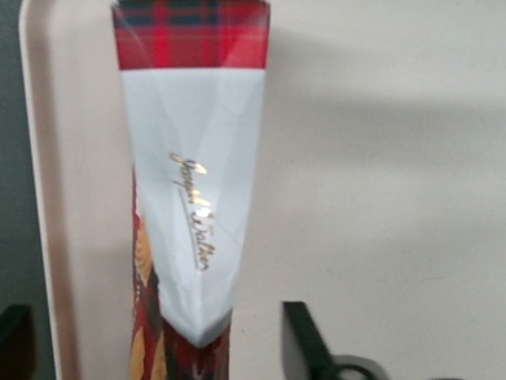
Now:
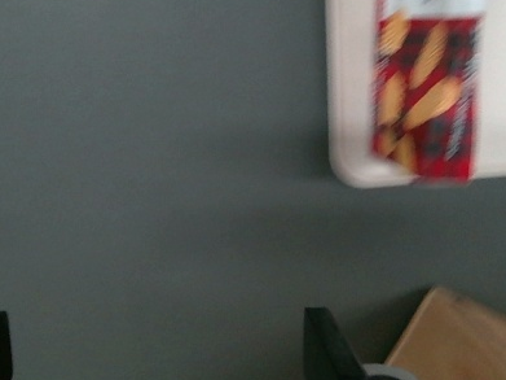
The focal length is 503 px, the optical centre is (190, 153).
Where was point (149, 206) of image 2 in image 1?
out of view
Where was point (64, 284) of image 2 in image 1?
out of view
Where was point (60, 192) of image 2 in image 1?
out of view
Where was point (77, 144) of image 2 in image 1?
out of view
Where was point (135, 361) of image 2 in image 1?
out of view
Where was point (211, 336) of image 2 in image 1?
out of view
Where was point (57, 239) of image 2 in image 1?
out of view
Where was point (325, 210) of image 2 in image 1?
out of view
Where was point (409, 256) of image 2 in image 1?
out of view
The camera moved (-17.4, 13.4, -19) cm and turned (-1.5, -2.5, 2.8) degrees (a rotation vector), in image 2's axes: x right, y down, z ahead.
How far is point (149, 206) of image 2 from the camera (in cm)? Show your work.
Same point in image 1: out of view, so can't triangulate
Depth ~ 48.1 cm
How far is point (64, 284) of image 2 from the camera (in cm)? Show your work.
Same point in image 1: out of view, so can't triangulate
Depth ~ 50.1 cm
